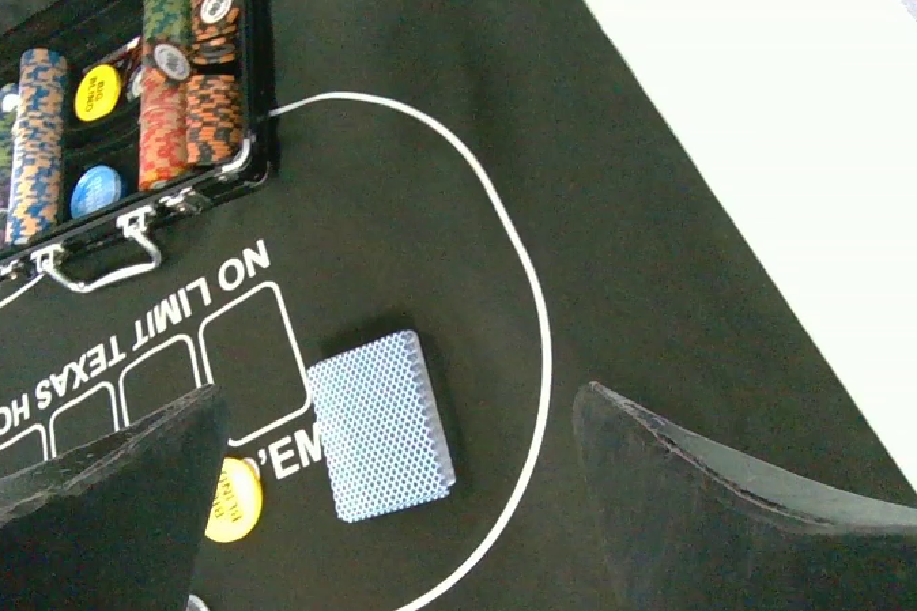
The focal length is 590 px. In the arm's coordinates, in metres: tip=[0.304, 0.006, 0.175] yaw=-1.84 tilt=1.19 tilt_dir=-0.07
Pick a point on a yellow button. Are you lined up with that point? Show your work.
Yellow button: pixel (237, 504)
Where the gripper would land if it went straight down: (547, 439)
Offset right in the picture ≈ -0.191 m
Offset up in the picture ≈ -0.033 m
Picture right, in the arm's axes = (cos(yaw), sin(yaw)) = (cos(-1.84), sin(-1.84)) = (-0.266, -0.964)
Picture up, in the arm's axes = (-sin(yaw), cos(yaw)) = (0.964, -0.266)
Move = offset right × picture right + offset up × picture up = -0.191 × (-0.266, -0.964) + (-0.033) × (0.964, -0.266) = (0.019, 0.193) m
New position = tip + move = (0.304, 0.006) + (0.019, 0.193) = (0.323, 0.199) m
Distance to move = √(0.019² + 0.193²) = 0.194 m
Lined up (within 0.02 m)? 0.194 ≥ 0.02, so no
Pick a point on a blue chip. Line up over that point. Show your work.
Blue chip: pixel (97, 193)
Where the gripper would land if it went straight down: (547, 439)
Offset right in the picture ≈ -0.332 m
Offset up in the picture ≈ 0.199 m
Picture right, in the arm's axes = (cos(yaw), sin(yaw)) = (cos(-1.84), sin(-1.84)) = (-0.266, -0.964)
Picture up, in the arm's axes = (-sin(yaw), cos(yaw)) = (0.964, -0.266)
Move = offset right × picture right + offset up × picture up = -0.332 × (-0.266, -0.964) + 0.199 × (0.964, -0.266) = (0.280, 0.267) m
New position = tip + move = (0.304, 0.006) + (0.280, 0.267) = (0.584, 0.273) m
Distance to move = √(0.280² + 0.267²) = 0.387 m
Already lined up (within 0.02 m)? 0.387 ≥ 0.02, so no
